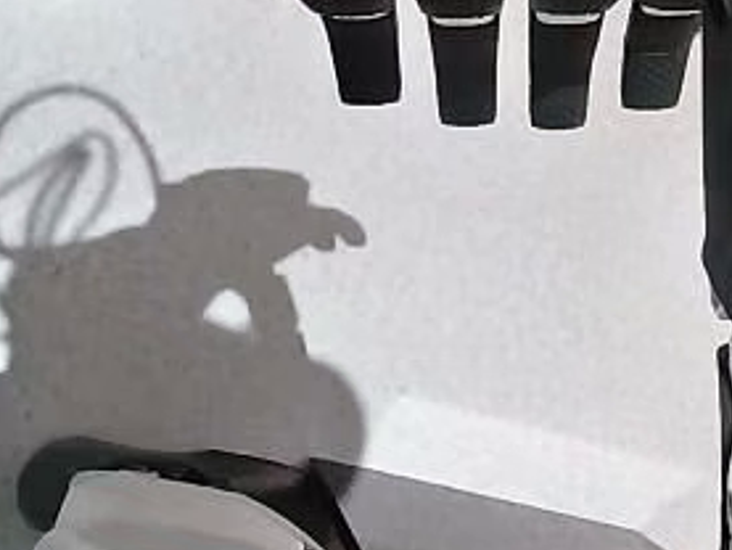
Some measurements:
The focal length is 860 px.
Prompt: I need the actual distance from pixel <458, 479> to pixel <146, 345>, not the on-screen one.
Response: 23.3cm

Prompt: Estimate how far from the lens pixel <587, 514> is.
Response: 65.7cm

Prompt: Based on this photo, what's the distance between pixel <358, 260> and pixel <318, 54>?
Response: 15.5cm

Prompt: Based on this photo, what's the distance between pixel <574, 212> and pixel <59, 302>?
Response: 37.4cm

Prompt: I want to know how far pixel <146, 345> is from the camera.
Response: 58.7cm

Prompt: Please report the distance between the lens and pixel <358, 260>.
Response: 62.9cm

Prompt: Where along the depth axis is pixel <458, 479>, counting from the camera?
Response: 63.3cm

